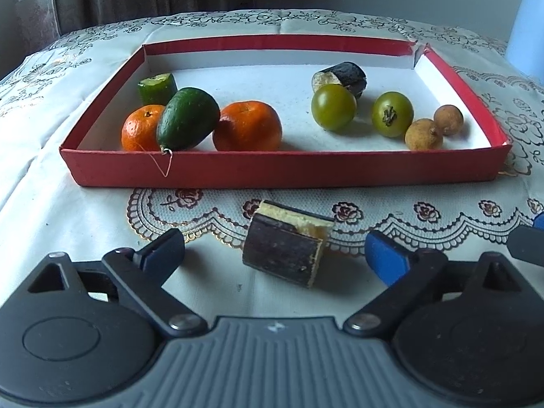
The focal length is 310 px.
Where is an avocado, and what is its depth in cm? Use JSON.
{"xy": [191, 115], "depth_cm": 16.8}
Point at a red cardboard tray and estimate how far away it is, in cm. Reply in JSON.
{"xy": [271, 69], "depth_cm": 31.0}
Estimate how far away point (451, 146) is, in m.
0.220
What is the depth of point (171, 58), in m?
0.309
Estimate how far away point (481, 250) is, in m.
0.148
